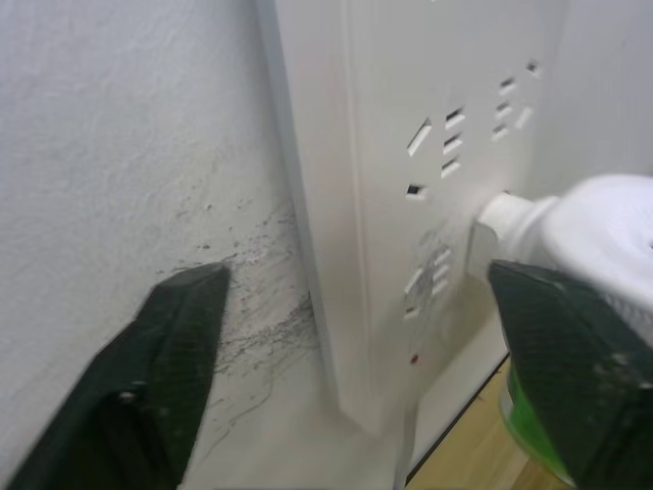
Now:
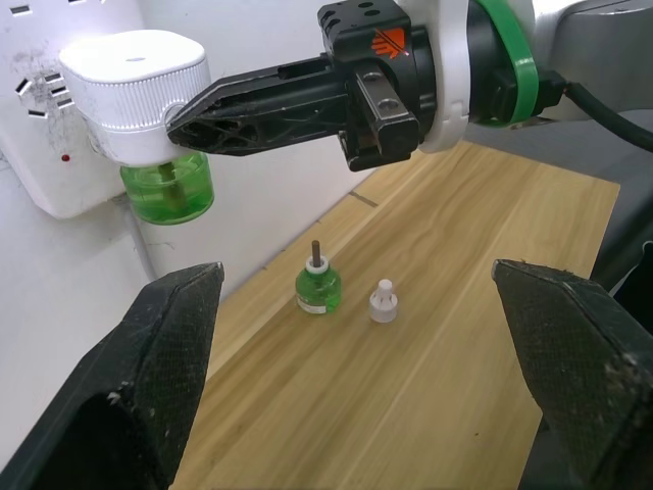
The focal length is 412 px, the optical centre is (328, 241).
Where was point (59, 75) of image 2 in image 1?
[447, 248]
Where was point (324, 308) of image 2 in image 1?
hidden
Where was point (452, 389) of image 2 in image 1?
out of view
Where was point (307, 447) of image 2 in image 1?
out of view
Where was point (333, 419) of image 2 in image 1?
out of view
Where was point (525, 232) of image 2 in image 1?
out of view
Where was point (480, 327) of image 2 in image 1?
out of view
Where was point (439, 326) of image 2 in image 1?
out of view
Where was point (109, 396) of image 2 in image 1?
on the gripper
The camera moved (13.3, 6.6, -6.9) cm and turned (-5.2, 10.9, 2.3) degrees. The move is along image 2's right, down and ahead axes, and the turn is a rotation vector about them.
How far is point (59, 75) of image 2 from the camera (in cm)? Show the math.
Same point in image 1: (447, 248)
Lens distortion: small
Without the rotation = (447, 248) rotated by (5.2, -10.9, -2.3) degrees = (365, 208)
Shift in x = 365 - 59 = 306 px
Pixels from centre = 365 - 328 = 37 px
Depth = (focal length × move right - pixels from centre × move ahead) / shift = (412 × 13.3 - 37 × (-6.9)) / 306 = (5479.6 - (-255.3)) / 306 = 5734.9 / 306 = 18.7 cm
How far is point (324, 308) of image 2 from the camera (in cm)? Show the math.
Same point in image 1: hidden, so can't triangulate
Estimated depth ≈ 39.2 cm
